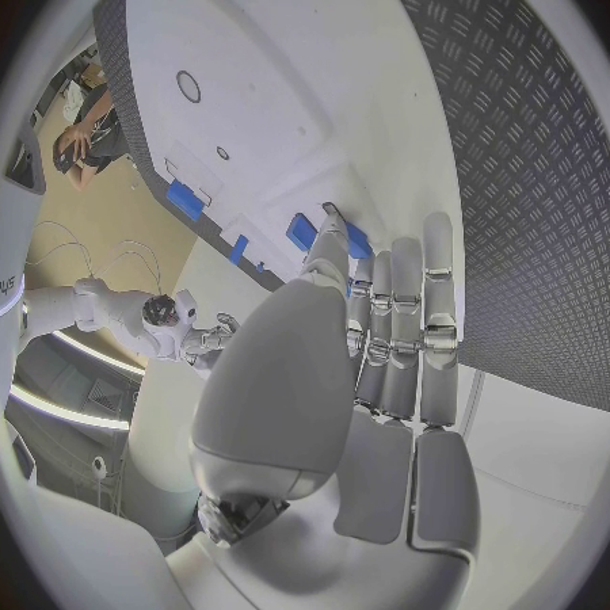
### The surface at x=323, y=206 is how far from the camera? Give it in inches. Roughly is fine.
5

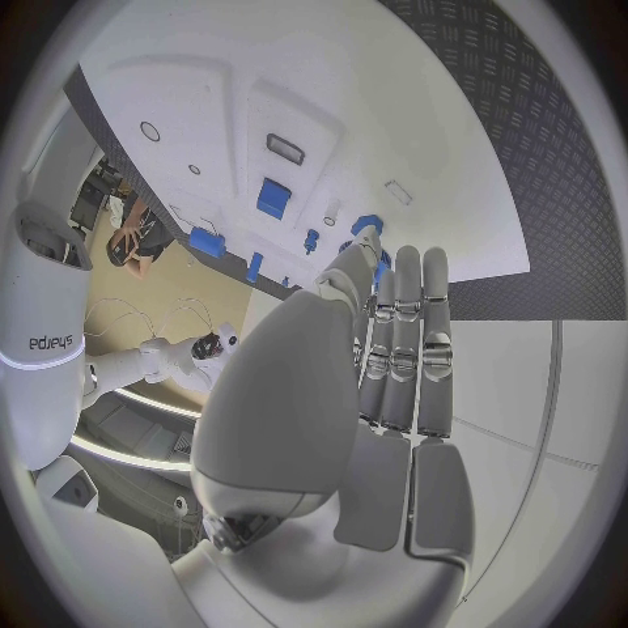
### The surface at x=399, y=240 is how far from the camera? Give it in inches. Roughly is fine.
5

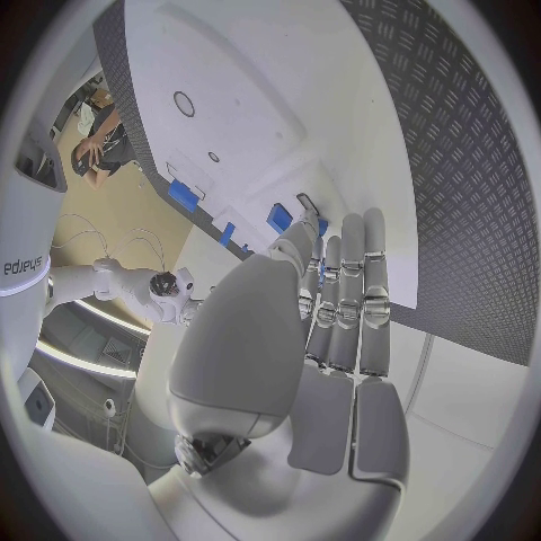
### The surface at x=203, y=220 is how far from the camera? Give it in inches. Roughly is fine.
17

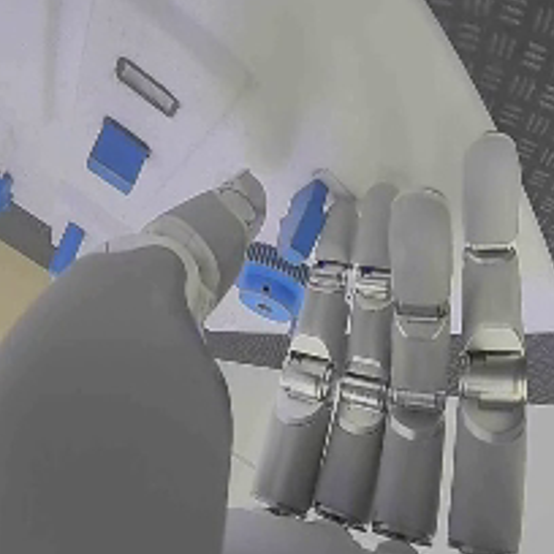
### The surface at x=262, y=90 is how far from the camera? Give it in inches. Roughly is fine.
4

